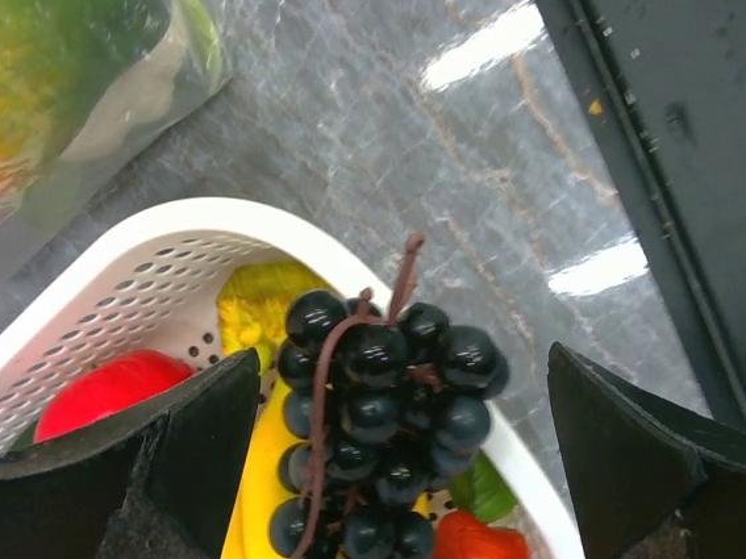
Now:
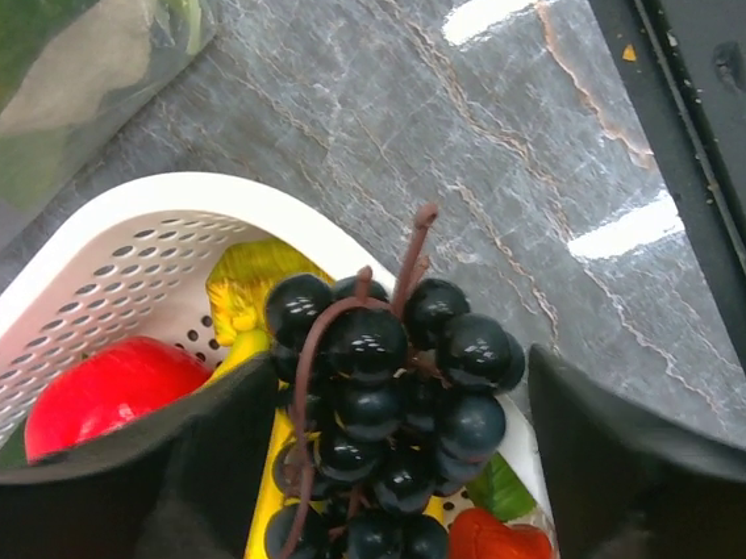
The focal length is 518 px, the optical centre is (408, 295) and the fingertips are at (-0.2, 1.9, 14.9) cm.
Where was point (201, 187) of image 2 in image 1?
[226, 209]
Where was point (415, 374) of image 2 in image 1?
[410, 381]
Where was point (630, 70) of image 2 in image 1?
[596, 121]
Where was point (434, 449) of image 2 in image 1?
[429, 446]
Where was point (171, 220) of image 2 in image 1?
[191, 240]
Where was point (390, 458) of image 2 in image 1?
[386, 458]
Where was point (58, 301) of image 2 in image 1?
[79, 313]
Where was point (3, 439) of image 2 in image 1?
[2, 450]
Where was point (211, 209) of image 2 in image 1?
[232, 230]
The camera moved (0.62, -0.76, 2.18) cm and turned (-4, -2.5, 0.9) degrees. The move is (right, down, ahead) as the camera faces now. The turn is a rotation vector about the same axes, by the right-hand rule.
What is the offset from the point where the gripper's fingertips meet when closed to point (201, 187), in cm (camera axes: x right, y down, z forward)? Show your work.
Same point in image 1: (226, 209)
Lens distortion: small
Without the rotation = (226, 209) rotated by (4, 2.5, -0.9) degrees = (247, 176)
Shift in x = 247 - 201 = 46 px
Pixels from centre = 247 - 408 = -161 px
Depth = (focal length × move right - pixels from centre × move ahead) / shift = (518 × 0.62 - (-161) × 2.18) / 46 = (321.16 - (-350.98)) / 46 = 672.14 / 46 = 14.6 cm
Right of the camera = (x - centre x) × depth / focal length = (201 - 408) × 14.6 / 518 = -5.8 cm
Down from the camera = (y - centre y) × depth / focal length = (187 - 295) × 14.6 / 518 = -3.0 cm
From the fingertips = (right, down, depth) - fingertips = (-5.8, -3.0, 14.6) - (-0.2, 1.9, 14.9) = (-5.6, -4.9, -0.3) cm
Between the fingers? no
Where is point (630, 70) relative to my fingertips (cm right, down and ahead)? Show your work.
Same point in image 1: (596, 121)
Lens distortion: small
Without the rotation = (596, 121) rotated by (4, 2.5, -0.9) degrees = (624, 73)
Shift in x = 624 - 630 = -6 px, too small to triangulate
Depth by eye ≈ 20.1 cm
Right of the camera ≈ 8.7 cm
Down from the camera ≈ -8.9 cm
From the fingertips = (right, down, depth) - fingertips = (8.7, -8.9, 20.1) - (-0.2, 1.9, 14.9) = (8.9, -10.8, 5.2) cm
Between the fingers? no
